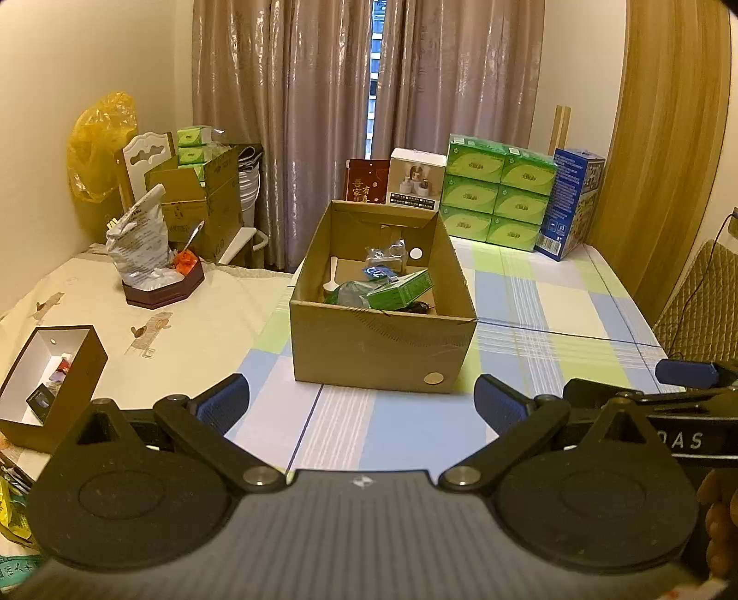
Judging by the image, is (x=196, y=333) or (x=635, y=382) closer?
(x=635, y=382)

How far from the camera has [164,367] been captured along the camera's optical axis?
0.747 metres

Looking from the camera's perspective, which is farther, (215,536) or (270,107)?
(270,107)

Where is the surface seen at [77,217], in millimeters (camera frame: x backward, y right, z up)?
(-1115, -1270, 340)

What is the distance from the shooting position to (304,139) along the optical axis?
1619mm

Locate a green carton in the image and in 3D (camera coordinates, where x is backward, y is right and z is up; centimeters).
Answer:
(401, 289), at (-46.4, 5.4, 0.6)

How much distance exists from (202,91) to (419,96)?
1169 mm

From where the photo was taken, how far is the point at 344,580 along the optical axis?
0.119ft

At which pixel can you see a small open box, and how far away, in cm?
(74, 374), 56.9 cm

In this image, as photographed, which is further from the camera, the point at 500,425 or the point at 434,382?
the point at 434,382

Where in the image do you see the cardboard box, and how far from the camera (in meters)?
(383,351), 0.389 meters

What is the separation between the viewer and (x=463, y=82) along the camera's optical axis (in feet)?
4.461

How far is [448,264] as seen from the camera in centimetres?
51.5

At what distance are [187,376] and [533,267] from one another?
33.94 inches

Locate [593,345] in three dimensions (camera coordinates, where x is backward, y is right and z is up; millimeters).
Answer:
(-525, 426, -95)

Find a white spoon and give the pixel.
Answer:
(332, 284)

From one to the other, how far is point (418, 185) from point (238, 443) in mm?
654

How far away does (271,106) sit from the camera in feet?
4.873

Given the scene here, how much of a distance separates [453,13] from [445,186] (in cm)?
115.2

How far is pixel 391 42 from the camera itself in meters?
1.267

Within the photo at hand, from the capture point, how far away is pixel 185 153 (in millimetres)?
1259
